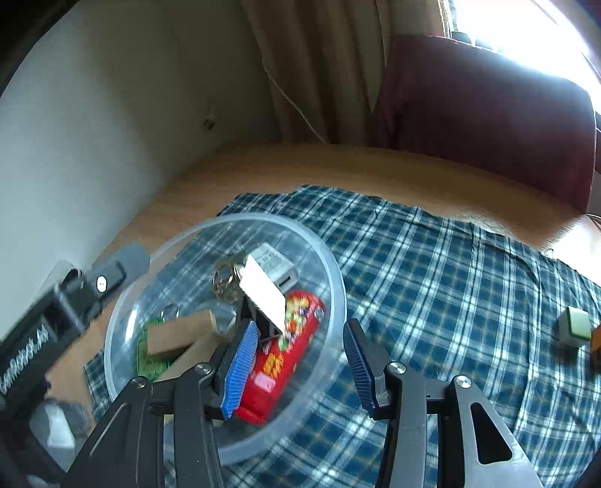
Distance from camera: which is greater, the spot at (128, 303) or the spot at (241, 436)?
spot at (128, 303)
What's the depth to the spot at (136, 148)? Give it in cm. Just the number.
37.5
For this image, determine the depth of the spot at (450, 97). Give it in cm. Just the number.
27.1
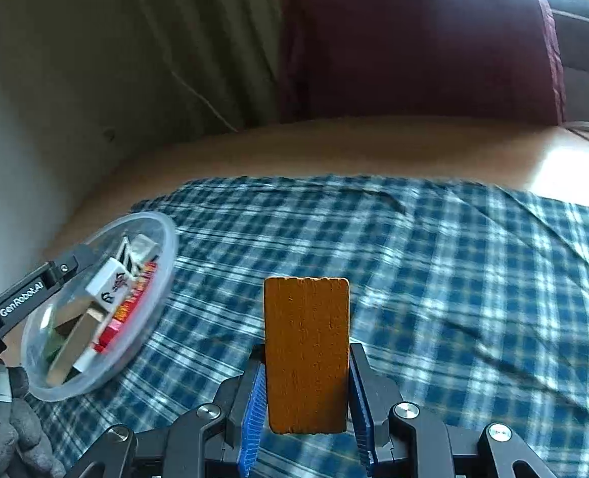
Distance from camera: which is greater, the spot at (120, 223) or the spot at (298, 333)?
spot at (120, 223)
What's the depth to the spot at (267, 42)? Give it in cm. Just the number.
55.1
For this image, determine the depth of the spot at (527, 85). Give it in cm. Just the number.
30.7
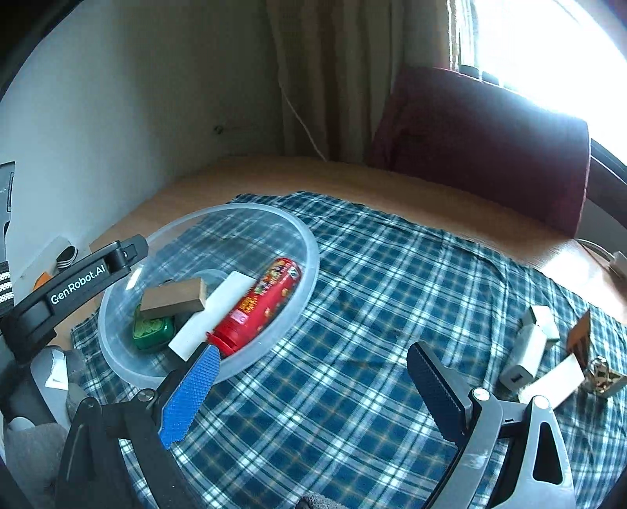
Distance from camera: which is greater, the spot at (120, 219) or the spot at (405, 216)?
spot at (120, 219)
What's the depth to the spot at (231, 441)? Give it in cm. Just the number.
12.2
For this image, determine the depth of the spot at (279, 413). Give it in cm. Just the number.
13.7
